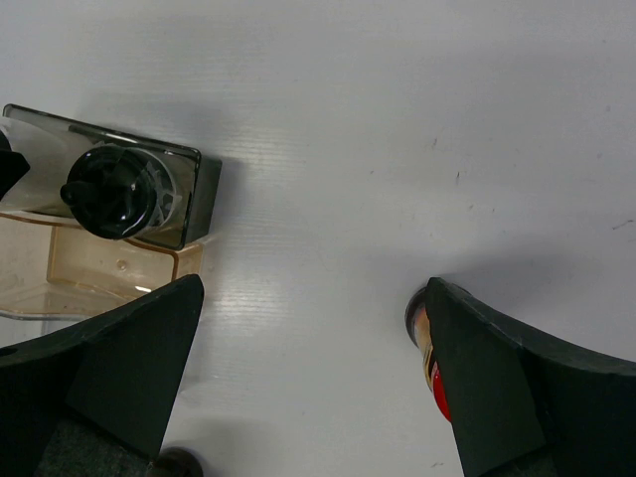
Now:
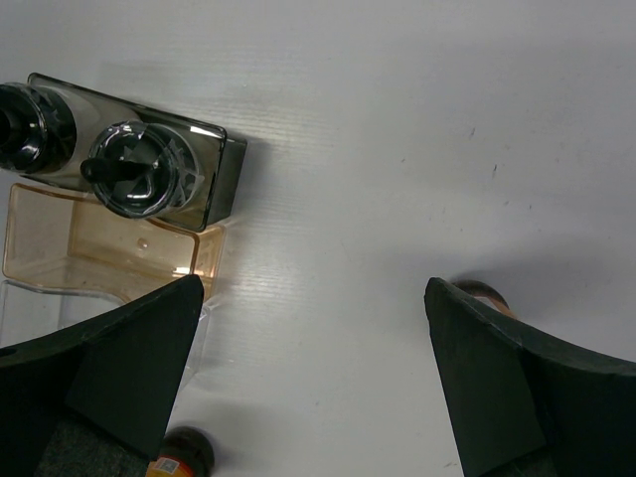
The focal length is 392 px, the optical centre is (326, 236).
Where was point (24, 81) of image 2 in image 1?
[1, 113]
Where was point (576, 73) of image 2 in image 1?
[525, 84]
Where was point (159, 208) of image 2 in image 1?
[138, 228]
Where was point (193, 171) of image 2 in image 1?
[170, 191]
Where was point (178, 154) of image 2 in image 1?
[155, 175]
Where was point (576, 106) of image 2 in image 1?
[528, 115]
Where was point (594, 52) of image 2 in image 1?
[539, 65]
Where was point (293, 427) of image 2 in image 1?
[281, 439]
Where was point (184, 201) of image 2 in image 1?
[162, 220]
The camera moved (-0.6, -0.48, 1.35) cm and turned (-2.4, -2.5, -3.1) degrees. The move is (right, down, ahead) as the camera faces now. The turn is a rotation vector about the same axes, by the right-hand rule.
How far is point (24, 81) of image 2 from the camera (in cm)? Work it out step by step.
Match in image 1: (1, 113)
Lens distortion: small
Corrected for the turn = (1, 113) rotated by (2.4, 2.5, 3.1) degrees = (32, 83)
Parallax in x = 32 - 24 = 8 px, too small to triangulate
Depth by eye ≈ 35.9 cm
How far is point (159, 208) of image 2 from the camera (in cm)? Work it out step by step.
Match in image 1: (138, 228)
Lens distortion: small
Corrected for the turn = (138, 228) rotated by (2.4, 2.5, 3.1) degrees = (159, 202)
Parallax in y = 202 - 208 = -6 px, too small to triangulate
Depth by eye ≈ 24.5 cm
